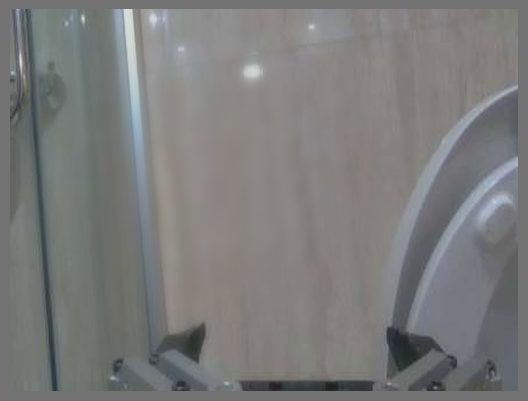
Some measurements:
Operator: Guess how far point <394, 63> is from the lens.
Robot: 89 centimetres
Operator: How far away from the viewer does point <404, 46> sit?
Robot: 89 centimetres
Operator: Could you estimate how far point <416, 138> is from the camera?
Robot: 87 centimetres
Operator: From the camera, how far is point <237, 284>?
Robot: 85 centimetres
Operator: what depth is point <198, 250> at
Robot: 87 centimetres
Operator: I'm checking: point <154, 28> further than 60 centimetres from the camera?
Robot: yes
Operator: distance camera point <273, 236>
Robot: 86 centimetres
